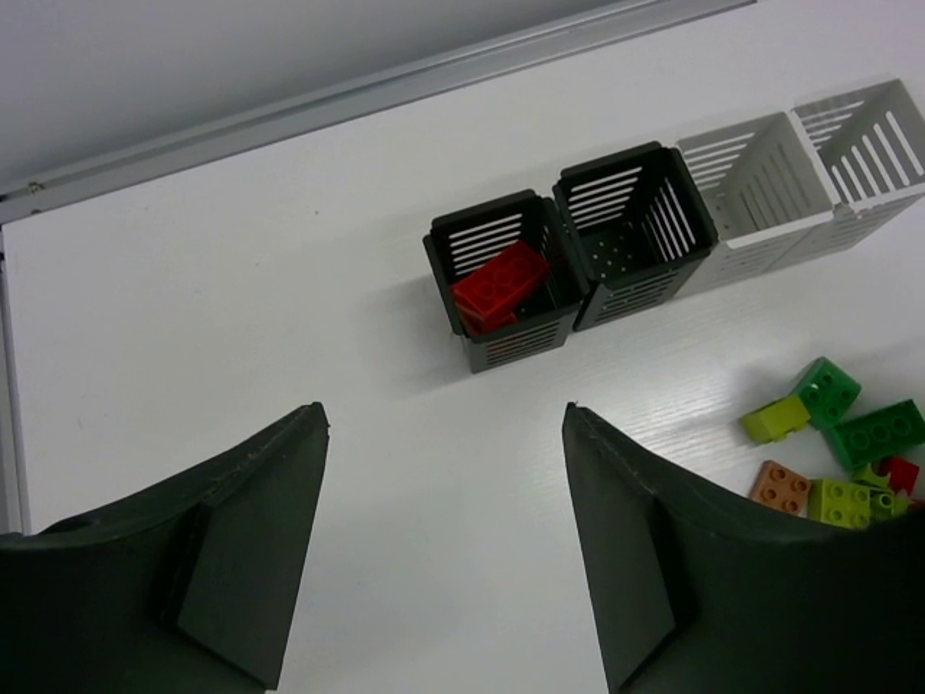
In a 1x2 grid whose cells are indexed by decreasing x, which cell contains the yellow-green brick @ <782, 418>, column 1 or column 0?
Column 0.

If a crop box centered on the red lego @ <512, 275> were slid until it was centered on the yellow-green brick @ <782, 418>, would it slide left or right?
Right.

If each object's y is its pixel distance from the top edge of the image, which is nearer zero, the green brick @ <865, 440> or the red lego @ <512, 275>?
The red lego.

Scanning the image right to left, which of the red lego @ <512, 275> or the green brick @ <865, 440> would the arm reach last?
The red lego.

